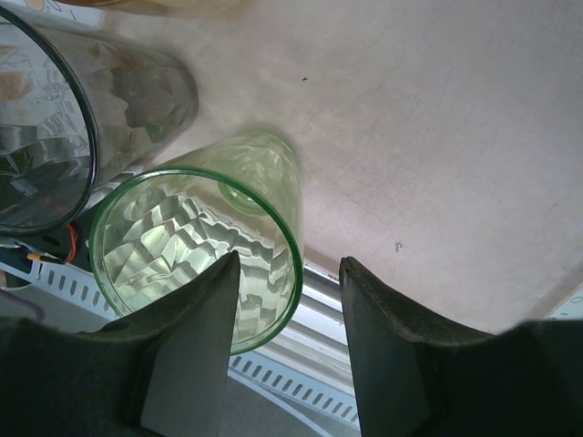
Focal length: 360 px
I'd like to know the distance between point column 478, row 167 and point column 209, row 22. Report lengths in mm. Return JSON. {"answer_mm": 203}
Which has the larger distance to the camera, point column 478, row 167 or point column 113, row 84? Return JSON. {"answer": "point column 478, row 167"}
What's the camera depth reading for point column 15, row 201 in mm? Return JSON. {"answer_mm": 146}
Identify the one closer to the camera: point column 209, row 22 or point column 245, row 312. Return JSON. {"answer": "point column 245, row 312"}
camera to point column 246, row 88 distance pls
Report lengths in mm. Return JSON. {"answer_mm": 241}
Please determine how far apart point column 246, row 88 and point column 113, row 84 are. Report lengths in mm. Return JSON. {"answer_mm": 118}
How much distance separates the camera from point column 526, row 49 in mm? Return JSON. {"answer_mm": 217}
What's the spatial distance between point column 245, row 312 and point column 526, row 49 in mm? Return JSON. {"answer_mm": 226}
